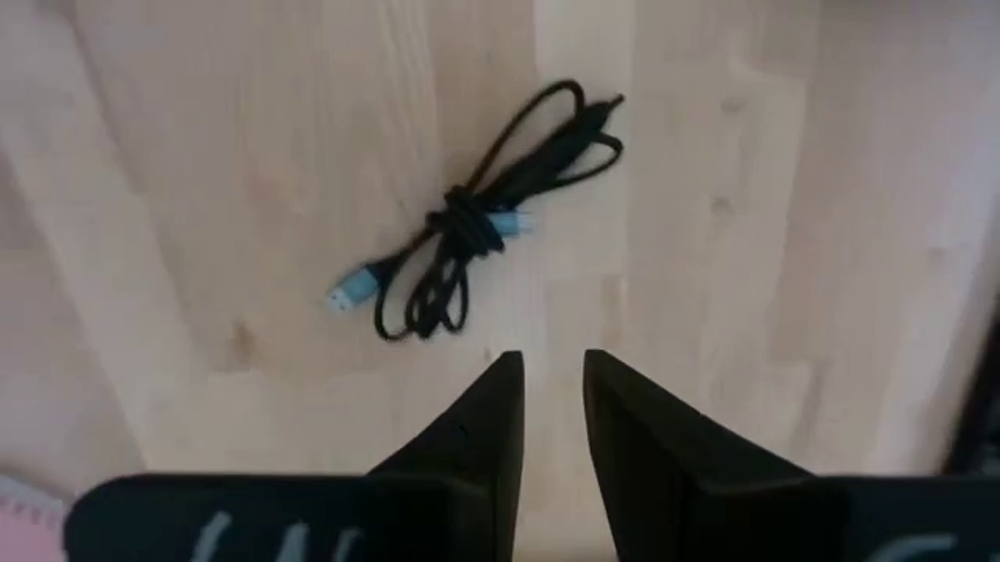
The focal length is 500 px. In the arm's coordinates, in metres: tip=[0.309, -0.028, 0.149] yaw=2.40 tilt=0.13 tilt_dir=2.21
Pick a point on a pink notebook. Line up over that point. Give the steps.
Pink notebook: at (33, 512)
Where the gripper would land: (491, 223)
Gap right in the picture ≈ -0.253 m
Gap up in the picture ≈ -0.165 m
Picture right, in the arm's axes = (cos(yaw), sin(yaw)) = (cos(2.40), sin(2.40)) = (-0.737, 0.675)
Picture up, in the arm's axes = (-sin(yaw), cos(yaw)) = (-0.675, -0.737)
Move = gap right × picture right + gap up × picture up = -0.253 × (-0.737, 0.675) + (-0.165) × (-0.675, -0.737) = (0.298, -0.049) m
Target = tip + move = (0.309, -0.028) + (0.298, -0.049) = (0.607, -0.077) m
Distance to move = √(0.298² + (-0.049)²) = 0.302 m
Lined up before moving (within 0.02 m)? 0.302 ≥ 0.02, so no
